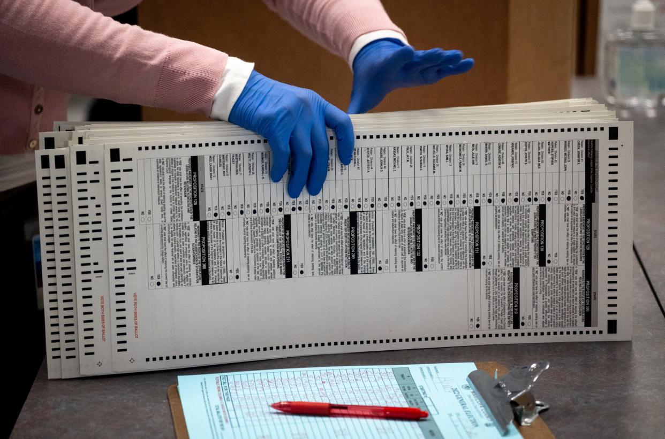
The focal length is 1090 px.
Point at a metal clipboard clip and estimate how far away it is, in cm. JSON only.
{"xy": [510, 394], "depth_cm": 95.8}
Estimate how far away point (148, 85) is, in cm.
109.5
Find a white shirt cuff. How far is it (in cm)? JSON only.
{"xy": [230, 87], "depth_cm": 108.5}
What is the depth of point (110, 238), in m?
1.02
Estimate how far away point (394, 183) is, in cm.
106.2
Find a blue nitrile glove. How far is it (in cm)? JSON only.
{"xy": [398, 70], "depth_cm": 123.9}
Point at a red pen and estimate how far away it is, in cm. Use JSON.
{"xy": [348, 410], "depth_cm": 94.2}
